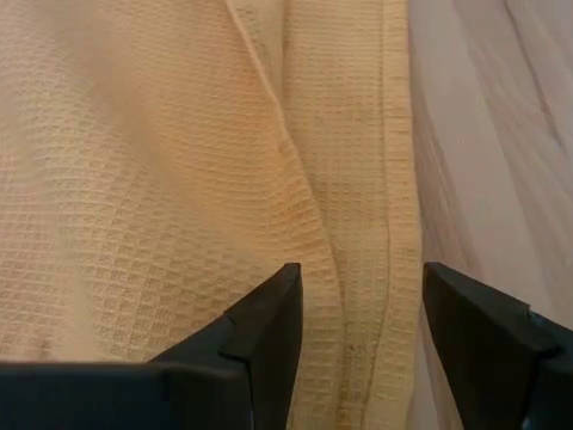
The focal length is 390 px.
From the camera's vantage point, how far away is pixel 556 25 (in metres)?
0.176

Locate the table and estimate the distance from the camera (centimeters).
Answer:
[561, 142], 14.9 centimeters

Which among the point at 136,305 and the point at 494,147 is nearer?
the point at 136,305

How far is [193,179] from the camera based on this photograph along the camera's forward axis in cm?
14.5

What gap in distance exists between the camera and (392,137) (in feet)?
0.493

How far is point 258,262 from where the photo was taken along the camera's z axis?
128 millimetres

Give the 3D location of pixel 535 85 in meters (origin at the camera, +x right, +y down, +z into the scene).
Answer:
(0.111, -0.058, 0.162)

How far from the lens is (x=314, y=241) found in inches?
5.21

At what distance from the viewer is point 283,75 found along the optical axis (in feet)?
0.549

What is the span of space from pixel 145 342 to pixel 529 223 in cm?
13.7

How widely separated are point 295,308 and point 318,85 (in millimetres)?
107

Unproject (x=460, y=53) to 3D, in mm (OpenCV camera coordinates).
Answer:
(80, -75, 171)

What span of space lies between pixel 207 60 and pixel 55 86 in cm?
5.8

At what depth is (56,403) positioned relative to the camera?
0.039 meters

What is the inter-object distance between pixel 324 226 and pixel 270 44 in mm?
88

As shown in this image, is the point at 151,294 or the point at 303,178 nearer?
the point at 151,294

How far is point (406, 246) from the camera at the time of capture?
0.131 meters

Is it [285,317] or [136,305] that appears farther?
[136,305]
